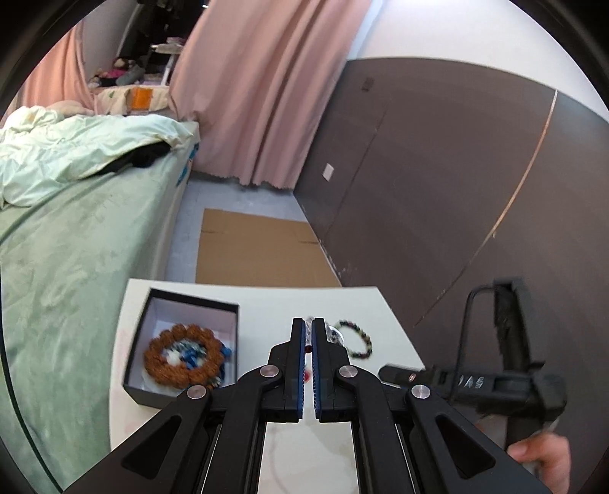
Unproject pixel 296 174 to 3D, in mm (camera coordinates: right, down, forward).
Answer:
(-72, -644, 1606)

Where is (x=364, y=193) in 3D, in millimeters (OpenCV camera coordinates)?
(264, -322, 1019)

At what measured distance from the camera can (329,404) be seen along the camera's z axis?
6.7 cm

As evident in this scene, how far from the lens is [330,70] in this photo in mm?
1118

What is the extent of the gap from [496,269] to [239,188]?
155.1cm

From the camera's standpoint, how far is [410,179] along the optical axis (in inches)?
30.39

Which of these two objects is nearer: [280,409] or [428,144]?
[280,409]

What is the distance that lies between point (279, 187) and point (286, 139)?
37.1 cm

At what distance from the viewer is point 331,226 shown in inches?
49.09

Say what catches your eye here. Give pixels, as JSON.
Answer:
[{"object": "brown bead ring", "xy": [182, 357]}, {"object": "silver chains", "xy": [334, 334]}]

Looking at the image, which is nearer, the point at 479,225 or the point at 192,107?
the point at 479,225

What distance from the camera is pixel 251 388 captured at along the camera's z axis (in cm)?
6.9

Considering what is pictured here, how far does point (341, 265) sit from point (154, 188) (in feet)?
2.918

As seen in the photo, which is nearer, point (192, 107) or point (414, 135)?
point (414, 135)

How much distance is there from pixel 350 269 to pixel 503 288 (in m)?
0.939

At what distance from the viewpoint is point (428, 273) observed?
0.692 m

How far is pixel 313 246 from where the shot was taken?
1.302m

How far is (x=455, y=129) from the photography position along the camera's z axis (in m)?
0.577
